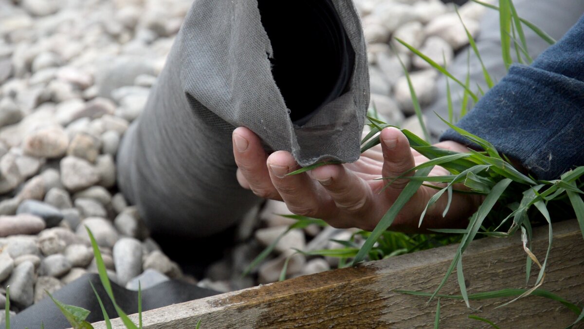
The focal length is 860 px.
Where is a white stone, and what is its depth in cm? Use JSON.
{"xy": [452, 29], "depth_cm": 105.8}
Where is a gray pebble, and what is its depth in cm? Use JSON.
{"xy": [120, 73], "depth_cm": 100.0}
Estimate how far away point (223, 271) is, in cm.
78.7
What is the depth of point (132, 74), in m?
1.012
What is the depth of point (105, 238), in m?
0.727
